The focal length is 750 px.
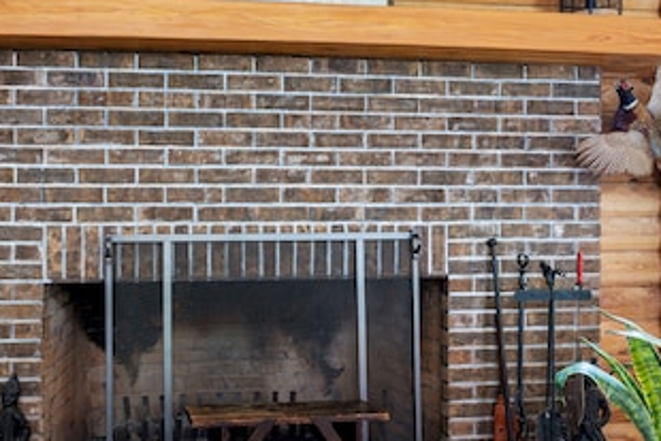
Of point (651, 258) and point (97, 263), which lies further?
point (651, 258)

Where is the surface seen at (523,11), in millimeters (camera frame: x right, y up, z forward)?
(731, 807, 2940)

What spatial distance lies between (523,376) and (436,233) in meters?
0.66

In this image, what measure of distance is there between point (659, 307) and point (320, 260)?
1.50 meters

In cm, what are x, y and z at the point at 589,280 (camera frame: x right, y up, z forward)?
(103, -23, 317)

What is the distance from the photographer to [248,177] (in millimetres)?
2796

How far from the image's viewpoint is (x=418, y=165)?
297 centimetres

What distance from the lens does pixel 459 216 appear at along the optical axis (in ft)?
9.91

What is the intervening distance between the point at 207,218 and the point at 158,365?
26.7 inches

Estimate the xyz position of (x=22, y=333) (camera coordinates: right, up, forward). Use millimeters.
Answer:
(-1112, -408, 2604)

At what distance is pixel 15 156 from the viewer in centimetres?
258

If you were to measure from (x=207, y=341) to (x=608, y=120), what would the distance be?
189 cm

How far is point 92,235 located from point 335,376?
46.4 inches

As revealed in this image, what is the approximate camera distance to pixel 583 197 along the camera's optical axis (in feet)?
10.4

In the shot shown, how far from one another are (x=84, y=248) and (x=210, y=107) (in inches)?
27.4

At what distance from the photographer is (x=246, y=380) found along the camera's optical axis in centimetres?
307

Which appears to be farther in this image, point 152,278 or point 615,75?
point 615,75

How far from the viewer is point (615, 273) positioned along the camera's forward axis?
3291 mm

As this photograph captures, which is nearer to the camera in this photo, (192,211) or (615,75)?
(192,211)

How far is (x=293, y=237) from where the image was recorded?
2.81 meters

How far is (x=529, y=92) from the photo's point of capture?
10.1ft
